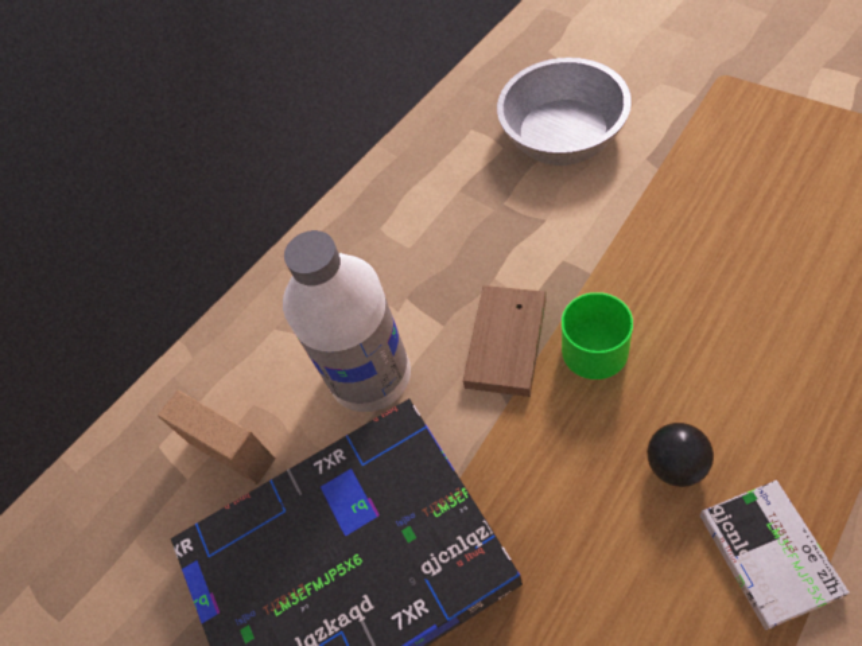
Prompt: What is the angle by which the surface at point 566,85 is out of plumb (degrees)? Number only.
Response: 29

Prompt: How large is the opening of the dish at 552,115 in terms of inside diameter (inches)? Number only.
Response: 4

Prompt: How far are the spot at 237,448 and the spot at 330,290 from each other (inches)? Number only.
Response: 5

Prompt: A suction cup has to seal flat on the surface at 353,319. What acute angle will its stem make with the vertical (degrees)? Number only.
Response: 60

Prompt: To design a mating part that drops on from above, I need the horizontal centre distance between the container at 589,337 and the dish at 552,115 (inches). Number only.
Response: 9

